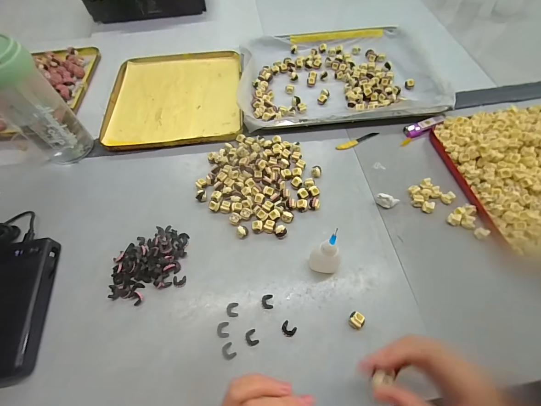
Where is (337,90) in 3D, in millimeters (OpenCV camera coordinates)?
(127, -212, 523)

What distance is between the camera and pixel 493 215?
360 millimetres

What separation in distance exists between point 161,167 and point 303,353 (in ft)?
1.11

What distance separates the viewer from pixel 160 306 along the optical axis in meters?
0.33

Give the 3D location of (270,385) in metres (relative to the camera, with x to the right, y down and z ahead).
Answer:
(0.000, 0.148, 0.224)

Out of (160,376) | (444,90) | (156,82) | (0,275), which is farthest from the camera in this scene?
(156,82)

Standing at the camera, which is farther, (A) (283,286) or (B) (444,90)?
(B) (444,90)

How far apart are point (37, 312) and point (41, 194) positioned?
0.636ft

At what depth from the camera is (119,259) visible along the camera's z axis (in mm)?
363

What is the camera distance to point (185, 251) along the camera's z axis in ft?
1.20

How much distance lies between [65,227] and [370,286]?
42.2 centimetres

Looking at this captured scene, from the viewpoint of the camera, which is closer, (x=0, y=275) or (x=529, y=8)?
(x=0, y=275)

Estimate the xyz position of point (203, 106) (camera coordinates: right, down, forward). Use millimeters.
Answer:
(-124, -177, 509)

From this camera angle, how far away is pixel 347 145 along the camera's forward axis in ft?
1.48

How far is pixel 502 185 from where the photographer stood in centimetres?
37.8

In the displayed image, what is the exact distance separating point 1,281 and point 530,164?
72.1cm

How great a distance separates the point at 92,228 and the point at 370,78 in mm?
527

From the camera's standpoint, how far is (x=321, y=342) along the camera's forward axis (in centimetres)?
30.7

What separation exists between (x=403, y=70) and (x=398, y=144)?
19.2 centimetres

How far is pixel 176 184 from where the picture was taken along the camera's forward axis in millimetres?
426

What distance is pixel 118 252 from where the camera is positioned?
36.7 cm

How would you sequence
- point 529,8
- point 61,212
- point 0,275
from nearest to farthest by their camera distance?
1. point 0,275
2. point 61,212
3. point 529,8

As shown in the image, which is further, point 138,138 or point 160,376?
point 138,138
